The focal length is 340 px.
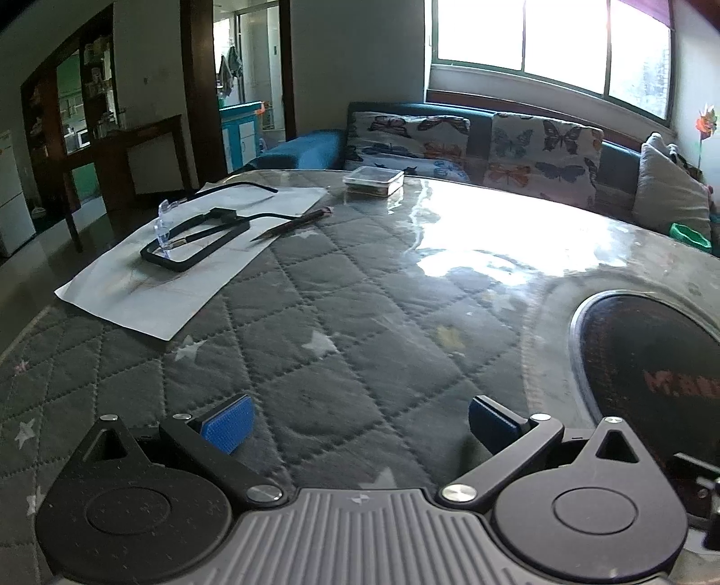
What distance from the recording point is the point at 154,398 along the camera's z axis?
163 millimetres

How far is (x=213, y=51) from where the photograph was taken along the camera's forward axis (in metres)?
1.699

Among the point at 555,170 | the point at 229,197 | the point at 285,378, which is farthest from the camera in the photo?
the point at 555,170

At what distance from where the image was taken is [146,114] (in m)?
1.845

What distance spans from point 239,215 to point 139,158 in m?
2.722

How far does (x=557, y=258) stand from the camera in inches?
11.37

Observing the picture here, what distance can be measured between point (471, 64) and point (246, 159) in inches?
89.22

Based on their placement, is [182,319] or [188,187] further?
[188,187]

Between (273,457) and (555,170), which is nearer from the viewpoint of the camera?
(273,457)

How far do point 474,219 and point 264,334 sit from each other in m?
0.265

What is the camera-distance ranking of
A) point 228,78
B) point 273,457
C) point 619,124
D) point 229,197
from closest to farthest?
point 273,457 → point 229,197 → point 619,124 → point 228,78

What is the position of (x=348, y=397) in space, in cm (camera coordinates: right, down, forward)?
(-0.8, 4.2, 16.9)

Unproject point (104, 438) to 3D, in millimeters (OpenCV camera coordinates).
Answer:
(-75, 36, 70)

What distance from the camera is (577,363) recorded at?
0.595ft

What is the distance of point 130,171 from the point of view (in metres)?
2.186

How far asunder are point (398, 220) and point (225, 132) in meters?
2.949

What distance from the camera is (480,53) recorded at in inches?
70.28

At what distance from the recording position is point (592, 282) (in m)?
0.258

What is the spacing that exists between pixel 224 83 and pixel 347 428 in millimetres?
3958

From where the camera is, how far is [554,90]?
1.671 m

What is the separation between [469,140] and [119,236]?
95.21 inches

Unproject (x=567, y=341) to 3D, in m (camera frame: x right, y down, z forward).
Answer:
(0.138, 0.018, 0.196)
